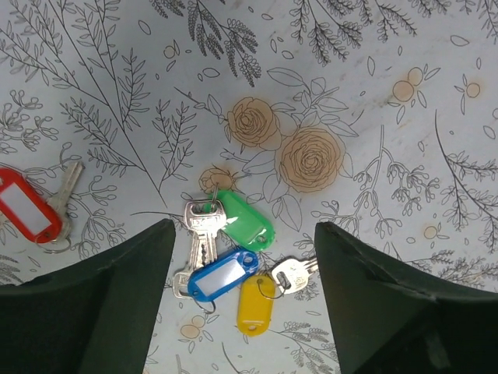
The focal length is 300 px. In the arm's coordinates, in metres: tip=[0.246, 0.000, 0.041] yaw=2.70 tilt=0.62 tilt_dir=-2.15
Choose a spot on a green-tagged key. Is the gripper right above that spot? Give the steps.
Green-tagged key: at (247, 227)
Spot straight below the gripper: (238, 207)
Gap right in the picture ≈ 0.005 m
Gap up in the picture ≈ -0.013 m
Picture right, in the arm's axes = (cos(yaw), sin(yaw)) = (cos(2.70), sin(2.70)) = (-0.904, 0.427)
Picture up, in the arm's axes = (-sin(yaw), cos(yaw)) = (-0.427, -0.904)
Move = gap right * picture right + gap up * picture up = 0.005 * (-0.904, 0.427) + (-0.013) * (-0.427, -0.904) = (0.001, 0.014) m
Target = tip + move = (0.246, 0.000) + (0.001, 0.014) = (0.247, 0.014) m
Distance to move = sqrt(0.001^2 + 0.014^2) = 0.014 m
Lined up (within 0.02 m)? 0.014 < 0.02, so yes
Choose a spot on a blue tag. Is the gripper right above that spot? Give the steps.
Blue tag: at (223, 274)
Spot straight below the gripper: (238, 207)
Gap right in the picture ≈ -0.010 m
Gap up in the picture ≈ -0.044 m
Picture right, in the arm's axes = (cos(yaw), sin(yaw)) = (cos(2.70), sin(2.70)) = (-0.904, 0.427)
Picture up, in the arm's axes = (-sin(yaw), cos(yaw)) = (-0.427, -0.904)
Move = gap right * picture right + gap up * picture up = -0.010 * (-0.904, 0.427) + (-0.044) * (-0.427, -0.904) = (0.028, 0.036) m
Target = tip + move = (0.246, 0.000) + (0.028, 0.036) = (0.274, 0.036) m
Distance to move = sqrt(0.028^2 + 0.036^2) = 0.046 m
Lined up (within 0.02 m)? 0.046 >= 0.02, so no
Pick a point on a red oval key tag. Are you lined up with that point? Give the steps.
Red oval key tag: at (33, 217)
Spot straight below the gripper: (238, 207)
Gap right in the picture ≈ -0.119 m
Gap up in the picture ≈ -0.004 m
Picture right, in the arm's axes = (cos(yaw), sin(yaw)) = (cos(2.70), sin(2.70)) = (-0.904, 0.427)
Picture up, in the arm's axes = (-sin(yaw), cos(yaw)) = (-0.427, -0.904)
Move = gap right * picture right + gap up * picture up = -0.119 * (-0.904, 0.427) + (-0.004) * (-0.427, -0.904) = (0.109, -0.047) m
Target = tip + move = (0.246, 0.000) + (0.109, -0.047) = (0.355, -0.047) m
Distance to move = sqrt(0.109^2 + (-0.047)^2) = 0.119 m
Lined up (within 0.02 m)? 0.119 >= 0.02, so no
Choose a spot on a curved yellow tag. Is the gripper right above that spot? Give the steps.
Curved yellow tag: at (254, 307)
Spot straight below the gripper: (238, 207)
Gap right in the picture ≈ 0.010 m
Gap up in the picture ≈ -0.070 m
Picture right, in the arm's axes = (cos(yaw), sin(yaw)) = (cos(2.70), sin(2.70)) = (-0.904, 0.427)
Picture up, in the arm's axes = (-sin(yaw), cos(yaw)) = (-0.427, -0.904)
Move = gap right * picture right + gap up * picture up = 0.010 * (-0.904, 0.427) + (-0.070) * (-0.427, -0.904) = (0.021, 0.068) m
Target = tip + move = (0.246, 0.000) + (0.021, 0.068) = (0.267, 0.068) m
Distance to move = sqrt(0.021^2 + 0.068^2) = 0.071 m
Lined up (within 0.02 m)? 0.071 >= 0.02, so no
